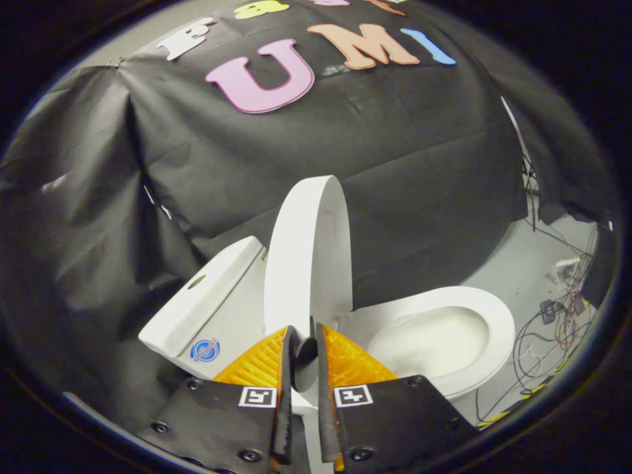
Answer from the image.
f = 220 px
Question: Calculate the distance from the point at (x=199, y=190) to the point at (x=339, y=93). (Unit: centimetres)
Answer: 54.6 cm

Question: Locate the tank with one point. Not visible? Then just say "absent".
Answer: (x=197, y=302)

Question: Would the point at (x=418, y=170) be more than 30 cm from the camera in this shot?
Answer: yes

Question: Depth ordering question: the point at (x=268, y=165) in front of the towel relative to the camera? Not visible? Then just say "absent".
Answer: absent

